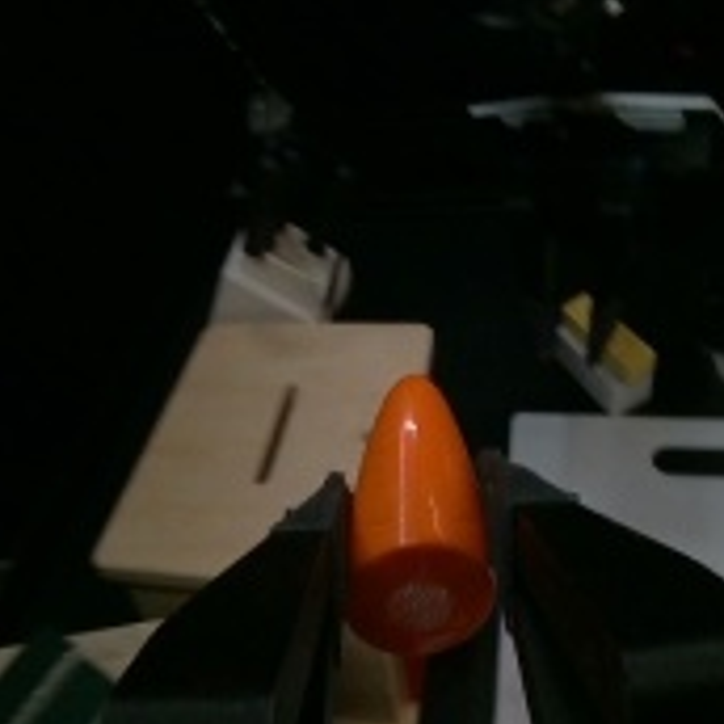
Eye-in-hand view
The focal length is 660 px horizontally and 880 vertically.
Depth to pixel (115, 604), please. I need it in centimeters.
Around 45.3 cm.

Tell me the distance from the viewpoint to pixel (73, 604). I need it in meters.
About 0.463 m.

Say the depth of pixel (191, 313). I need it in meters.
Roughly 0.656 m.

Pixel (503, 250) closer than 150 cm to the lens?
yes

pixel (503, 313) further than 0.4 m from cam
yes

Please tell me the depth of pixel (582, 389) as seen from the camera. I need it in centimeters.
I'd say 48.4 cm.

